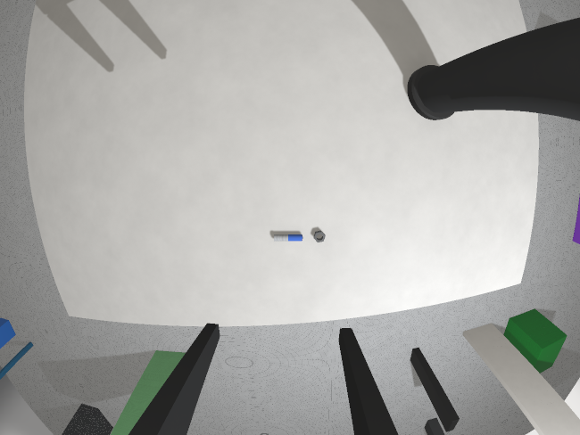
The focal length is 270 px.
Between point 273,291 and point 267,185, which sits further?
point 273,291

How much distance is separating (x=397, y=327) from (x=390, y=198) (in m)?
1.446

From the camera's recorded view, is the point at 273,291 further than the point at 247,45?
Yes

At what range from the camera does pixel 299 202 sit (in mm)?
415

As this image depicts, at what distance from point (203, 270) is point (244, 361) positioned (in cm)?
145.3

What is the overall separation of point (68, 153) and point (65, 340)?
230.5 cm

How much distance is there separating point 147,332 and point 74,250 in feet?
4.696

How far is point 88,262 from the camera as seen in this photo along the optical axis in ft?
1.455

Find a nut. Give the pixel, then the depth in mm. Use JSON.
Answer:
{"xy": [319, 233], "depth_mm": 418}

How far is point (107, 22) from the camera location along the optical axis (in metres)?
0.328

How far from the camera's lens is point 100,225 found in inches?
16.69

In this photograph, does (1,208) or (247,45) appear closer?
(247,45)

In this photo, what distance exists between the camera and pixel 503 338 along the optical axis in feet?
4.518

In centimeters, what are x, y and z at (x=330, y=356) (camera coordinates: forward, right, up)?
(159.7, 25.8, -89.7)

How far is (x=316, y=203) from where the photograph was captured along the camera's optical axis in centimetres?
41.5

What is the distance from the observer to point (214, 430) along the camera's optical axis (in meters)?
1.860

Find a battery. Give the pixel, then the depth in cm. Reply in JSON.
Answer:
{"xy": [288, 237], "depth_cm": 41.8}

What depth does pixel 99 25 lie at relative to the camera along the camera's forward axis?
1.076 ft

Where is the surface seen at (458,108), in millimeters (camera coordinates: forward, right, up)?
(283, 213, 141)
